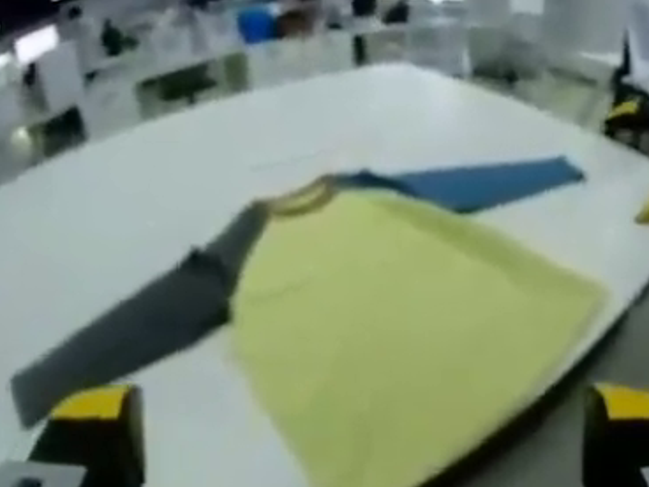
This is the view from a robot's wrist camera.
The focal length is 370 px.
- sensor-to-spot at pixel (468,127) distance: 75.5 cm
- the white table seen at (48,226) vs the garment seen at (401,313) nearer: the garment
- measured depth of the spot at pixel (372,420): 28.5 cm
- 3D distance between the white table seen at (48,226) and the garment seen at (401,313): 69.9 cm
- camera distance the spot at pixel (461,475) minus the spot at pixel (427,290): -14.0 cm
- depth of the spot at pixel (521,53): 291.1 cm
